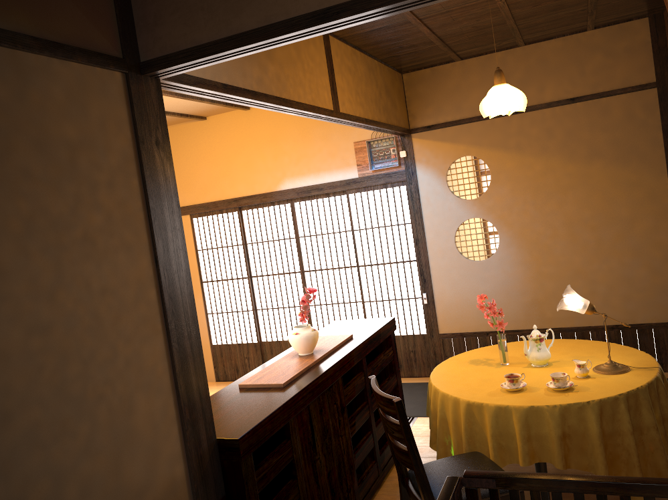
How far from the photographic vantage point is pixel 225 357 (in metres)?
6.99

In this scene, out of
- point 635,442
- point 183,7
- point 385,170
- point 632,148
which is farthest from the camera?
point 385,170

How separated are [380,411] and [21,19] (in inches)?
86.8

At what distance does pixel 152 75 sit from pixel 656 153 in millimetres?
4401

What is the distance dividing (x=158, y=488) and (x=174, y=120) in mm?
5166

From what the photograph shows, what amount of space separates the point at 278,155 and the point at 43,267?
4745 millimetres

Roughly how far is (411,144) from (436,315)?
1722 mm

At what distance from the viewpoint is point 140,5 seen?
2.21 meters

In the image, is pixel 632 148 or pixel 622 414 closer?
pixel 622 414

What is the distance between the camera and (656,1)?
4527 mm

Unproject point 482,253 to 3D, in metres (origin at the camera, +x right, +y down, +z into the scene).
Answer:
(2.36, 0.05, 9.41)

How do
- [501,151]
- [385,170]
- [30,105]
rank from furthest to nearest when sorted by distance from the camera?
[385,170] → [501,151] → [30,105]

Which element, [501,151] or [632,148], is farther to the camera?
[501,151]

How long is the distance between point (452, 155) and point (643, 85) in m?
1.70

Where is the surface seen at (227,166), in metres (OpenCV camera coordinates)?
(-1.20, -0.95, 6.65)

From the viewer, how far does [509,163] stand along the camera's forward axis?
18.0 ft

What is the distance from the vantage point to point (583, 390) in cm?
315

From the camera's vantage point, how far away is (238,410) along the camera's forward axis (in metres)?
2.76

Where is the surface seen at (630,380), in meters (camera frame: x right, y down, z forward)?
(1.59, 0.69, 3.20)

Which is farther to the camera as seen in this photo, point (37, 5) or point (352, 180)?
point (352, 180)

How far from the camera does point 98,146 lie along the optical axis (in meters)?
2.02

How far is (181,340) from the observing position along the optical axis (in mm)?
2302

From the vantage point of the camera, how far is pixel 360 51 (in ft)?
15.3
